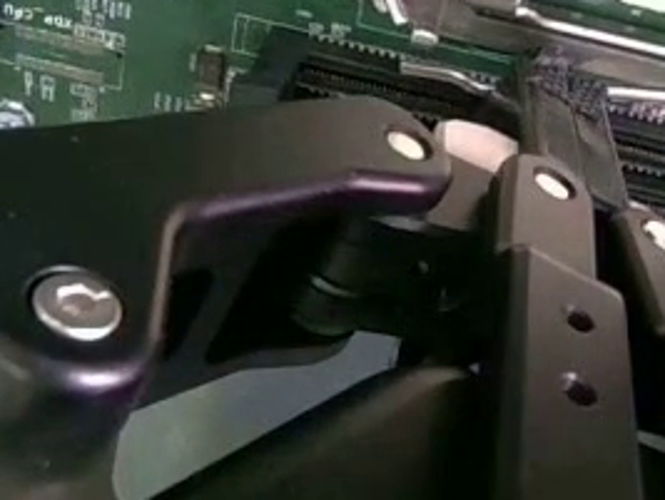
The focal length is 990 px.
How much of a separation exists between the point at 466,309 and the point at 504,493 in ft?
0.135

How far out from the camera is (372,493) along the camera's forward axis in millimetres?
75

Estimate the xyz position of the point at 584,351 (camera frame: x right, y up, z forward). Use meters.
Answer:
(0.023, -0.009, 0.087)

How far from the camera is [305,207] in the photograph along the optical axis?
0.100 m

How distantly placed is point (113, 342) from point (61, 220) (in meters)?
0.014

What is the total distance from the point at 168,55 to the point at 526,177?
0.077 metres

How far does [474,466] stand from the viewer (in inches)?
3.06

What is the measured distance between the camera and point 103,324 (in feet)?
0.248

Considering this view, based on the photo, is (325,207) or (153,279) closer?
(153,279)

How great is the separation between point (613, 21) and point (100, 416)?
0.338ft

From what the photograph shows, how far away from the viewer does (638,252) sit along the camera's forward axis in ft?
0.374

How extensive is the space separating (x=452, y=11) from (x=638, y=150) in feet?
0.130

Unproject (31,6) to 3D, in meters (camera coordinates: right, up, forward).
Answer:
(-0.049, 0.040, 0.166)

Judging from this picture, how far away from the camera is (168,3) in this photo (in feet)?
0.529

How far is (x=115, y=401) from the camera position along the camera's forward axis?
0.073 m

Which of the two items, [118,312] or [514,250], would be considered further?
[514,250]

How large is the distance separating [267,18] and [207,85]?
17 mm

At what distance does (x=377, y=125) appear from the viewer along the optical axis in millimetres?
113

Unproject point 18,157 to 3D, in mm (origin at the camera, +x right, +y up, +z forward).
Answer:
(-26, 8, 88)

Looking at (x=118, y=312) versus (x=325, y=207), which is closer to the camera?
(x=118, y=312)

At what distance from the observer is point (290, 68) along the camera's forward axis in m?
0.153
